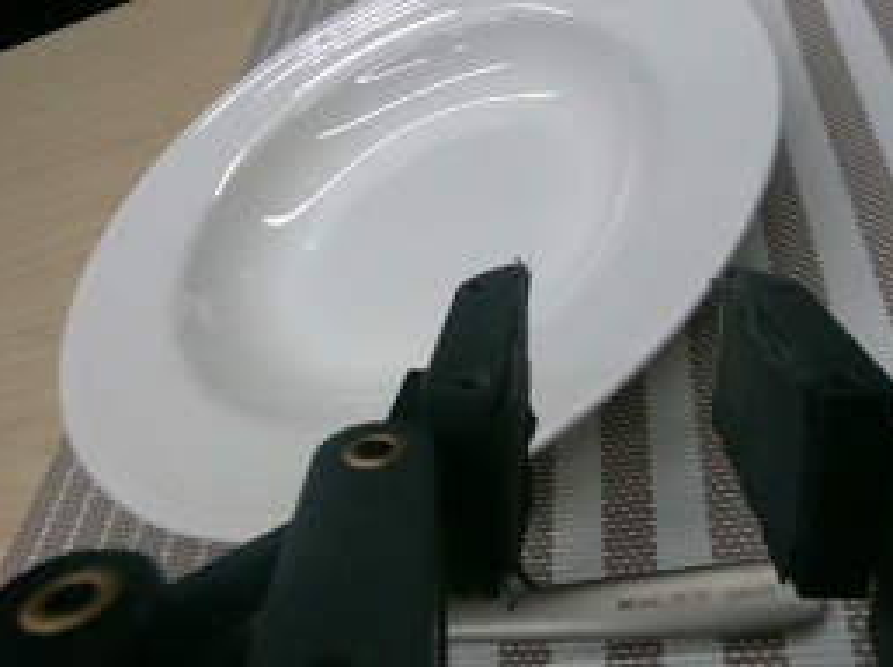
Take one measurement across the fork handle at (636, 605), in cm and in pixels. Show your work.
Real span ≈ 1.1 cm
Edge pixels: (635, 578), (638, 637)
Span in pixels = √((638 − 635)² + (637 − 578)²) = 59 px
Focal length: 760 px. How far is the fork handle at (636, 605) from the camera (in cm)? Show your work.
Depth = focal length × real span / span in pixels = 760 × 1.1 / 59 = 14.2 cm
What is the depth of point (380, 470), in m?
0.067
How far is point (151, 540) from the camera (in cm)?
20.5
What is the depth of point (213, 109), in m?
0.275
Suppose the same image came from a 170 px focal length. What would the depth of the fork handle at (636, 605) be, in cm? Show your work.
Depth = focal length × real span / span in pixels = 170 × 1.1 / 59 = 3.2 cm
